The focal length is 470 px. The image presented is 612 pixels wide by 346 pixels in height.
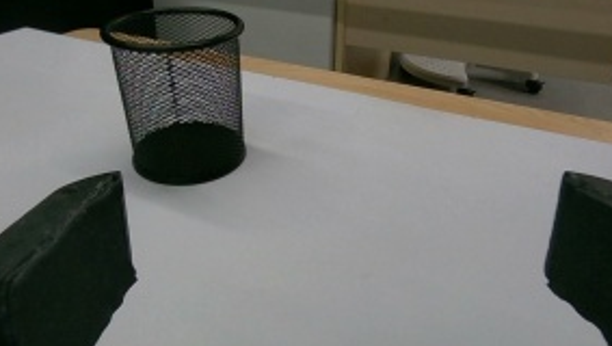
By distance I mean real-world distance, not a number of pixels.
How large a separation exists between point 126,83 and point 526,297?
0.844ft

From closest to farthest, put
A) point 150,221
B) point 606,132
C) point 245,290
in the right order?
point 245,290, point 150,221, point 606,132

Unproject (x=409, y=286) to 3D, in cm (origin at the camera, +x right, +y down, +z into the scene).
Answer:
(5.2, 5.7, 24.1)

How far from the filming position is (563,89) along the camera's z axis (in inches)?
79.45

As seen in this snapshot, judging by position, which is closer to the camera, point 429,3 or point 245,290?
point 245,290

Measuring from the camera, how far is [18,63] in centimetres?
51.6

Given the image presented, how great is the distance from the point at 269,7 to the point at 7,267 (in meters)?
1.630

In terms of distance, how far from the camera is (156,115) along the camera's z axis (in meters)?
0.293

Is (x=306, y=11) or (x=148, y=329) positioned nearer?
(x=148, y=329)

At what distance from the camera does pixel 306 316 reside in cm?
22.4

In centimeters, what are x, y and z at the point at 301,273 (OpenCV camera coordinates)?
(-0.2, 5.3, 24.8)

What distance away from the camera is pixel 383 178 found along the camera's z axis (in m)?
0.325

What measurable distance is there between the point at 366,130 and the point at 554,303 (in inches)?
7.69

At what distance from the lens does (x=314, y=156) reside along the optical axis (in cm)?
34.9

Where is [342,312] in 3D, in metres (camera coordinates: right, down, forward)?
(0.017, 0.067, 0.227)

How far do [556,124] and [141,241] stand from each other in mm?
379

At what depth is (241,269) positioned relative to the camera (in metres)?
0.250

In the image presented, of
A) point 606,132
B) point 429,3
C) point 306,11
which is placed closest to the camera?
point 606,132

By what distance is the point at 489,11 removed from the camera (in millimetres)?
1319

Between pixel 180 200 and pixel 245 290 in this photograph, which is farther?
pixel 180 200

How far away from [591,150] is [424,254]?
7.41 inches

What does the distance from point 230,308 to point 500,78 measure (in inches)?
80.33

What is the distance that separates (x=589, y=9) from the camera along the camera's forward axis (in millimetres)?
1203
